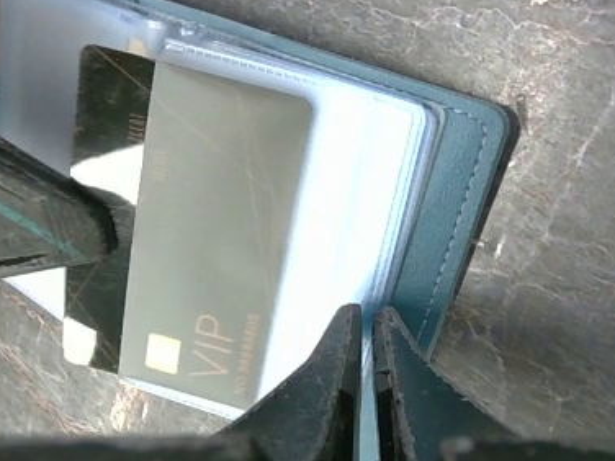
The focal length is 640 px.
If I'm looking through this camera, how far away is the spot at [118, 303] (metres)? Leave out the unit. 0.170
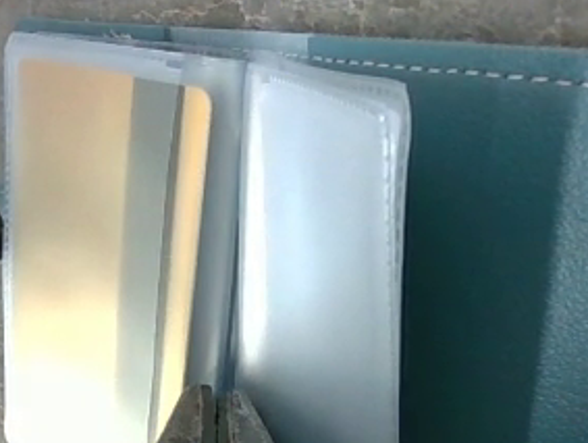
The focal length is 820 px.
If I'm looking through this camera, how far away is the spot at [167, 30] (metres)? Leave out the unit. 0.159
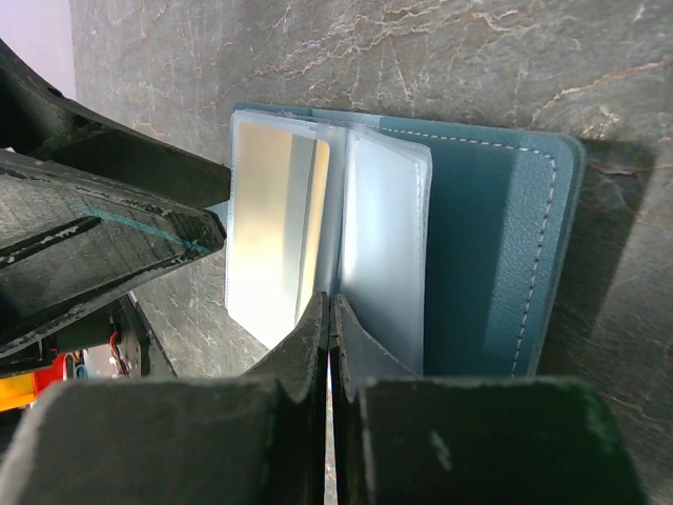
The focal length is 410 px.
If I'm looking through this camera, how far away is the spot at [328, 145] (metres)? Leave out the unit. 0.132
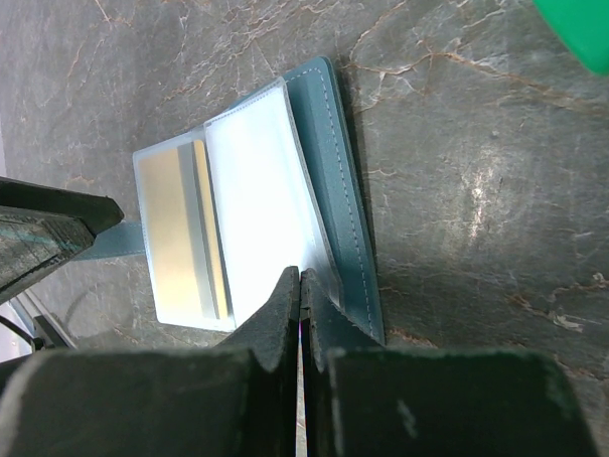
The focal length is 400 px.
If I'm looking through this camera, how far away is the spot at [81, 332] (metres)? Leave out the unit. 0.392
